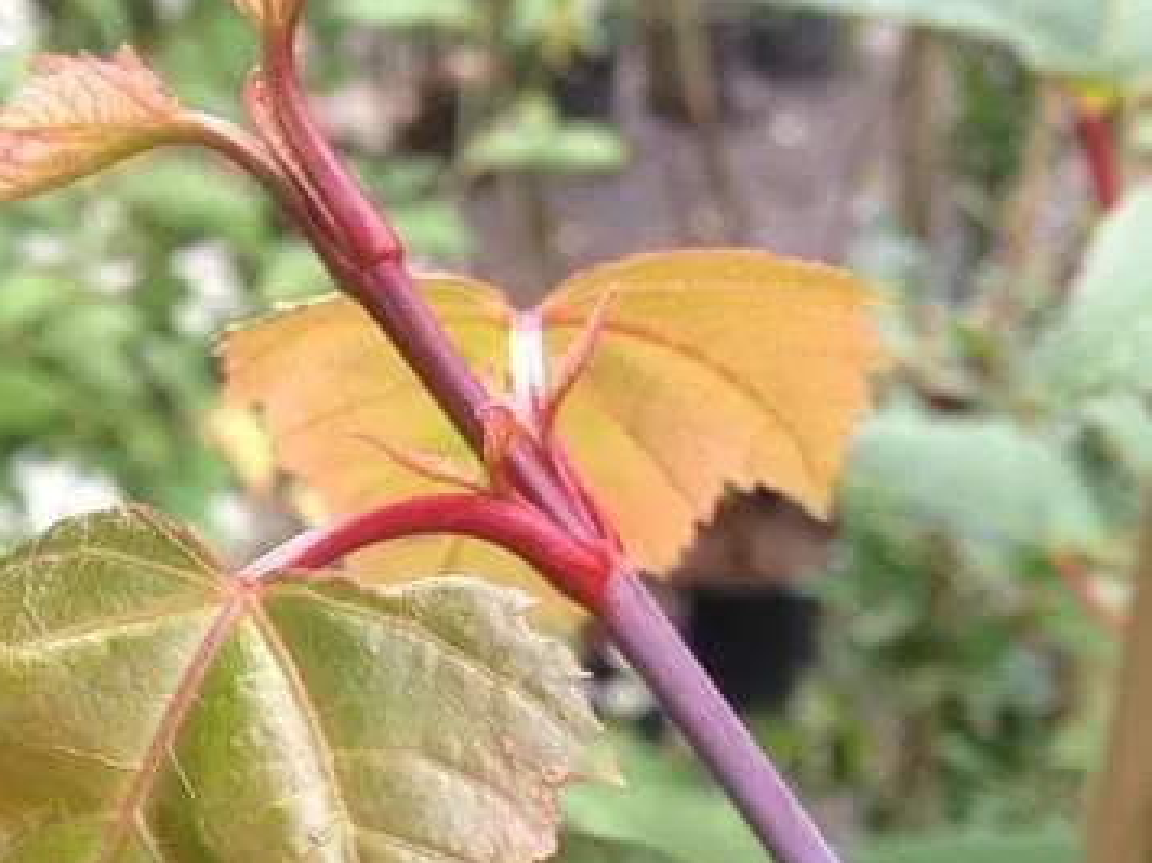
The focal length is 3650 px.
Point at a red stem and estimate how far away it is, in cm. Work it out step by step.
Location: (449, 520)
Edges: (257, 559), (608, 546)
Apparent size = √((608 − 257)² + (559 − 546)²) = 351 px
Actual size ≈ 3.2 cm
Depth = focal length × actual size ÷ apparent size = 3650 × 3.2 ÷ 351 = 33.3 cm
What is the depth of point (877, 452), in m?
0.590
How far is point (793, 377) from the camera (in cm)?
38.4
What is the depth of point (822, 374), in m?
0.384
